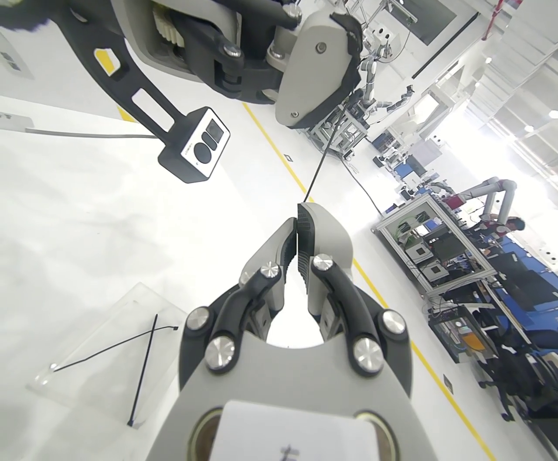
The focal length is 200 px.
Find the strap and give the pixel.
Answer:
[320, 165]

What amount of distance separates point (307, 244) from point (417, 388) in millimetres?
2346

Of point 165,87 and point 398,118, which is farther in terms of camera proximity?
point 398,118

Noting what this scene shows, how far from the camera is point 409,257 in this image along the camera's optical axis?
2.965 metres

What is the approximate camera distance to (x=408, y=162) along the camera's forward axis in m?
5.762

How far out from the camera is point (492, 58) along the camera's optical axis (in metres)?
4.115

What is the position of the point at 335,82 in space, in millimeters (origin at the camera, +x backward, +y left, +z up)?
(-117, -24, 80)

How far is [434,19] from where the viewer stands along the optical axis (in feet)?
14.340

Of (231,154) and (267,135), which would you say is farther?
(267,135)

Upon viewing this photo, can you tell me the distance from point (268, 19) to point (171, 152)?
0.405ft

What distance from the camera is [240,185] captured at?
5.360 feet

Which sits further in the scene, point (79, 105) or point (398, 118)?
point (398, 118)

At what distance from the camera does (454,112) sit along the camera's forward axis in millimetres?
5243

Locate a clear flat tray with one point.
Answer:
(119,361)

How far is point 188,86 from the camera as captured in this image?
1.976 meters

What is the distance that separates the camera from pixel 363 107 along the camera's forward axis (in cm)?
363.5

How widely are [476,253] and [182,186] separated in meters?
3.408

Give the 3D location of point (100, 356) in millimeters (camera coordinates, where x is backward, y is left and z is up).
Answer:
(-198, 200, -143)

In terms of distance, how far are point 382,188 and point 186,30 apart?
5.685 meters
